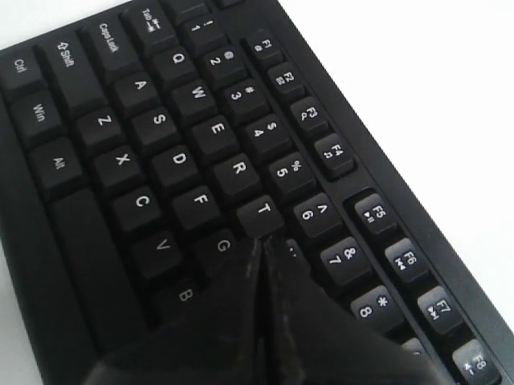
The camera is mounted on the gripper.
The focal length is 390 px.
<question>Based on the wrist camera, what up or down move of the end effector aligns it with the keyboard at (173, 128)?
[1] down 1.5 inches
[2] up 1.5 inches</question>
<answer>2</answer>
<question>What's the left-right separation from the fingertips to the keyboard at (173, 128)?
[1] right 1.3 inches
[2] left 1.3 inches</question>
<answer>2</answer>
